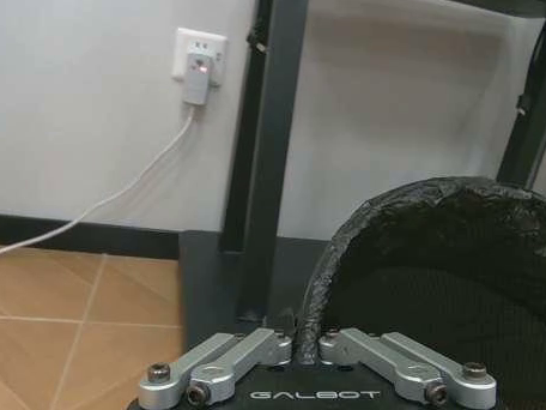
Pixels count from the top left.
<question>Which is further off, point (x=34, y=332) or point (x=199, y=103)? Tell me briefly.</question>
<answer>Looks like point (x=199, y=103).</answer>
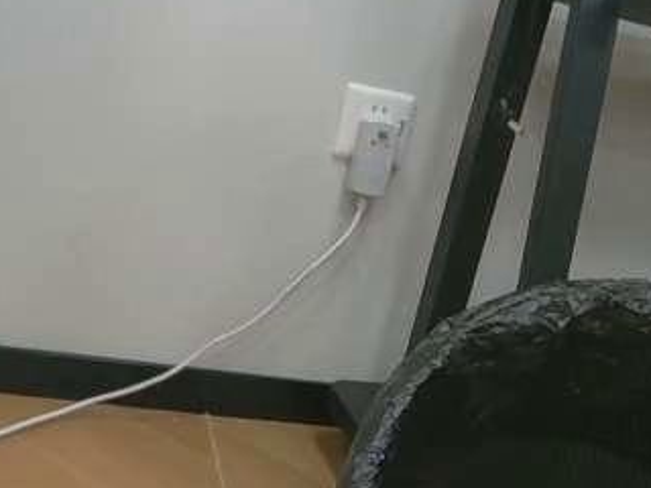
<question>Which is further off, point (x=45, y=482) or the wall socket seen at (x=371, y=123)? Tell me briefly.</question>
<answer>Looks like the wall socket seen at (x=371, y=123).</answer>
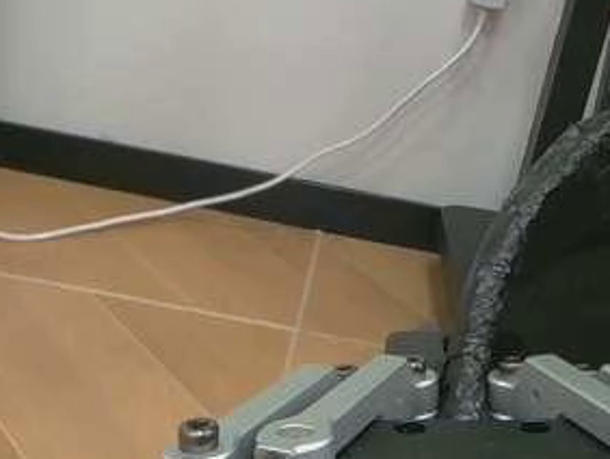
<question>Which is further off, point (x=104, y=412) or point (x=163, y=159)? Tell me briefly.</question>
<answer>Looks like point (x=163, y=159).</answer>
